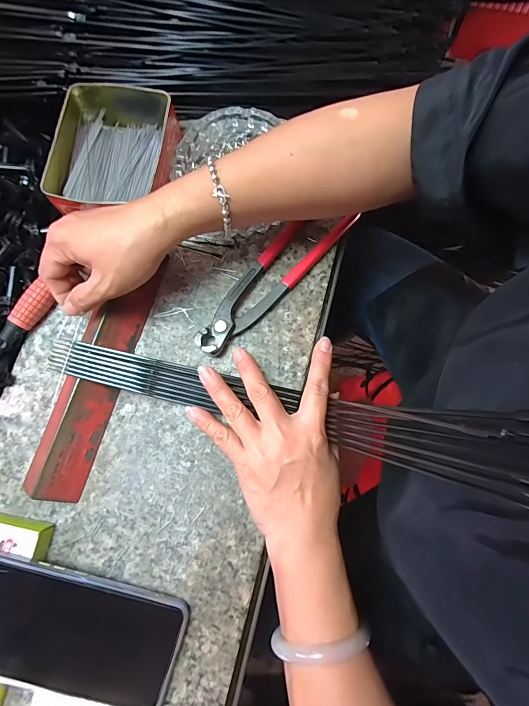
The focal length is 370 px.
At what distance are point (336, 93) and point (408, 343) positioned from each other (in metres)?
0.300

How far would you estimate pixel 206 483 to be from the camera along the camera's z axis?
0.307m

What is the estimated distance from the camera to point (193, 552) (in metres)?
0.295

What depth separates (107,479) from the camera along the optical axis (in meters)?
0.309

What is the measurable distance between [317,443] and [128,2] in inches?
17.76

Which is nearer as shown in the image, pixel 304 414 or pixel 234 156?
pixel 234 156

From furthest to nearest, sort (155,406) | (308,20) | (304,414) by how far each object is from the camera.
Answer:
(308,20) → (155,406) → (304,414)

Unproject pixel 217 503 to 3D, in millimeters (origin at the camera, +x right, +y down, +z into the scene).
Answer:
(-39, 125, 303)

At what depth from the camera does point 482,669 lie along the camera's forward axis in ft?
0.618

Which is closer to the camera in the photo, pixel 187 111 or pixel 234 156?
pixel 234 156

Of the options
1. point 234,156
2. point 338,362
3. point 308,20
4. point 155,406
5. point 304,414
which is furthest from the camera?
point 338,362

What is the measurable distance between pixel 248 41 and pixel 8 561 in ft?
1.619

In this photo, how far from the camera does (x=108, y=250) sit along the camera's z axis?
25.9 cm

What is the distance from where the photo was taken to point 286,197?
260 millimetres

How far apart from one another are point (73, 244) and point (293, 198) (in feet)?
0.530

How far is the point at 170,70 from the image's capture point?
35.4 centimetres

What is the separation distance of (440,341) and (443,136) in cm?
30.2

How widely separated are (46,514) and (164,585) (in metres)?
0.116

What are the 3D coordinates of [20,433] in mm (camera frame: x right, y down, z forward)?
(-213, 70, 320)

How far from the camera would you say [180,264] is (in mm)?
349

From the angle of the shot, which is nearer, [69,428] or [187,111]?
[69,428]

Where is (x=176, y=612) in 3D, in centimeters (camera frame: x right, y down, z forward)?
(-6.6, 19.6, 27.6)

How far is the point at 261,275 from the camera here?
345 mm
